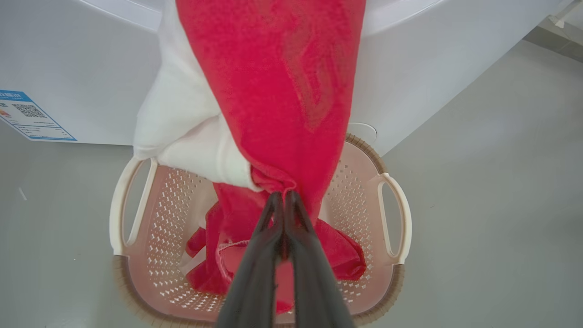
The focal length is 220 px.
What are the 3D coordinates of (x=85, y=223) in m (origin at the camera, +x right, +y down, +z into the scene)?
(-0.325, 0.074, 0.334)

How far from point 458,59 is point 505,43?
47 mm

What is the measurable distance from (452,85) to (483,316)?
448mm

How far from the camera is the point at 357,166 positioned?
13.12 inches

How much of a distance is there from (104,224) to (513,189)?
3.093ft

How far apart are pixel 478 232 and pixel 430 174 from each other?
16.7cm

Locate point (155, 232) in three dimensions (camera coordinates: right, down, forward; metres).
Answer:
(-0.166, 0.068, 0.265)

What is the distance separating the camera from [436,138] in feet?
1.958

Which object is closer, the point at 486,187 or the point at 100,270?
the point at 100,270

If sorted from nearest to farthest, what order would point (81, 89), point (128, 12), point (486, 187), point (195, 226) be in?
point (128, 12)
point (81, 89)
point (195, 226)
point (486, 187)

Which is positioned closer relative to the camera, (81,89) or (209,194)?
(81,89)

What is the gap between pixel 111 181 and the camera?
0.367m

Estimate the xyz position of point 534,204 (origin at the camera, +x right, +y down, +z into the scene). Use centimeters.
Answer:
(67.4, 7.9, 58.6)

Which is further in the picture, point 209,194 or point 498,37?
point 209,194

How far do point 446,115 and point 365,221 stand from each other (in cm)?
54.4

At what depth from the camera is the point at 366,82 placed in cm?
27.3

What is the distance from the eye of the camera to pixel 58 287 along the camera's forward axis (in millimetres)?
294

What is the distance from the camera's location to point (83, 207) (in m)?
0.342

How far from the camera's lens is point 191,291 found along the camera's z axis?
27.0 centimetres

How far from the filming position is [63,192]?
343 mm

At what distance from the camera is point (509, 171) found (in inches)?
24.29

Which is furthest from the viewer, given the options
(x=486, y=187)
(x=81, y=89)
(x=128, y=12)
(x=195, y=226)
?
(x=486, y=187)

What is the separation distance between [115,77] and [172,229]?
0.197 metres
